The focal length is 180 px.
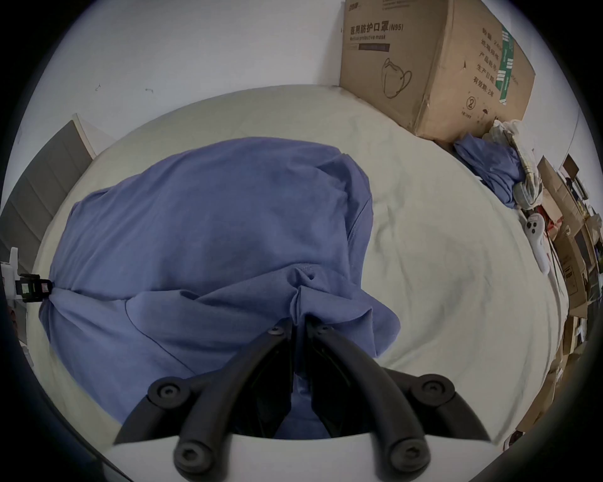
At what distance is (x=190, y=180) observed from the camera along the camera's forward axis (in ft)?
0.543

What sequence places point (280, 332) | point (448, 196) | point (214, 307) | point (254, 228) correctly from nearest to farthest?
point (280, 332), point (214, 307), point (254, 228), point (448, 196)

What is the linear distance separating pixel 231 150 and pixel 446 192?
0.969ft

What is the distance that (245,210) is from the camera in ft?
0.491

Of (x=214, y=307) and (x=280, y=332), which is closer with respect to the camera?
(x=280, y=332)

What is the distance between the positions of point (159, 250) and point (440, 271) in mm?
264

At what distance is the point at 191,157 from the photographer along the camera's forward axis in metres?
0.177

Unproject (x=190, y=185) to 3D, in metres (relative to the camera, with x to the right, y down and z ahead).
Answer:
(-0.121, -0.061, 0.163)

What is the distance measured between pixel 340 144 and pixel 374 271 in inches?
8.13

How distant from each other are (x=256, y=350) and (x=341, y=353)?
37 millimetres

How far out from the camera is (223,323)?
10.5cm

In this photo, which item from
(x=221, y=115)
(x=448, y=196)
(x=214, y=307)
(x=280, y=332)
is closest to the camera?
(x=280, y=332)

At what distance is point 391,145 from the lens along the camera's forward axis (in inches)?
10.19

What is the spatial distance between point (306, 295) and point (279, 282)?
20 mm

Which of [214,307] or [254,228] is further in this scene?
[254,228]

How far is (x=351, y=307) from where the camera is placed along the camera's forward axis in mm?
106

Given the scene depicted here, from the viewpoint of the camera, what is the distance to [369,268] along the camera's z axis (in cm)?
13.9

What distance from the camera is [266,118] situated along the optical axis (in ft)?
1.024

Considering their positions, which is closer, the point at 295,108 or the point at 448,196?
the point at 448,196

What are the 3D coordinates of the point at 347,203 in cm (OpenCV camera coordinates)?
(4.1, -3.4, 15.4)

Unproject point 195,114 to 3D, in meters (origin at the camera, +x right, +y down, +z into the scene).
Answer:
(-0.338, -0.407, 0.406)

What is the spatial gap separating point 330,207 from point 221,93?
0.879m

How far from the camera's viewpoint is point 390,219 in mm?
167
